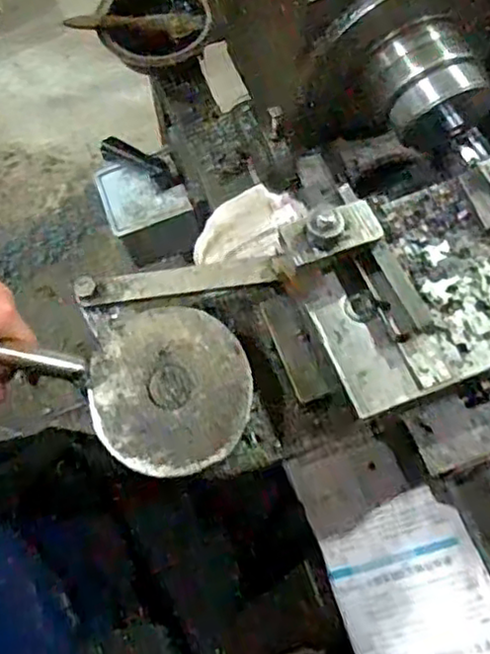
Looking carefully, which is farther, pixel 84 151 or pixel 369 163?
pixel 84 151

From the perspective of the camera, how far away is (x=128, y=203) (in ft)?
2.34

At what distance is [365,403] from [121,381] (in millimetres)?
146

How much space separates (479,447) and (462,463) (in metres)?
0.01

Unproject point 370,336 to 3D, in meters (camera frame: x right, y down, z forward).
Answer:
(0.070, 0.000, 0.402)

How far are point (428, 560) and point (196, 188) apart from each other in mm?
380

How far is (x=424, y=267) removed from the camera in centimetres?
41.3

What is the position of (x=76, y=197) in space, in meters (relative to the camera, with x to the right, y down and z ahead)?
(-0.395, -0.304, 1.451)

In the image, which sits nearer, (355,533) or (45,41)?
(355,533)

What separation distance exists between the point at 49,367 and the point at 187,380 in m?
0.09

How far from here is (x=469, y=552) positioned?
1.721ft

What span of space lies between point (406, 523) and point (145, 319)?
0.810 feet

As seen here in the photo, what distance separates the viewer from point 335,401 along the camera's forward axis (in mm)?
431

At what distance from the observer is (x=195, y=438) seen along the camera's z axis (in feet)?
1.34

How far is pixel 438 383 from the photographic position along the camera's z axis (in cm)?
39.2

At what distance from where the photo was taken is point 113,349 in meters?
0.43

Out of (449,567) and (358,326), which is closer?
(358,326)

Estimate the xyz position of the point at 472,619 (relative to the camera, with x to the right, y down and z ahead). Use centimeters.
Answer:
(14.5, 18.0, 52.0)

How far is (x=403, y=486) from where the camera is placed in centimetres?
54.0

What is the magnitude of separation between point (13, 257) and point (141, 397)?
1.10m

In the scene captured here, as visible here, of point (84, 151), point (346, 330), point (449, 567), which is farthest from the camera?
point (84, 151)

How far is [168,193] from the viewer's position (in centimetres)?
70.2

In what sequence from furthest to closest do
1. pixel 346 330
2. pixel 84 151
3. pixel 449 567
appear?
pixel 84 151 → pixel 449 567 → pixel 346 330
